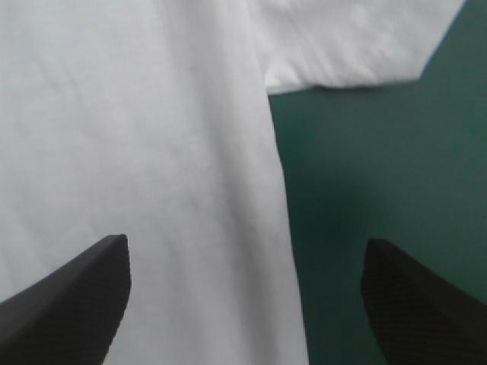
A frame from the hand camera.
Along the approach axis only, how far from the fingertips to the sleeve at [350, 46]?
Roughly 65 mm.
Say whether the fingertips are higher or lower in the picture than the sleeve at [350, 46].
In the picture, the fingertips appear lower than the sleeve at [350, 46].
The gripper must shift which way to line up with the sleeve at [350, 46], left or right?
It's right for the sleeve at [350, 46].
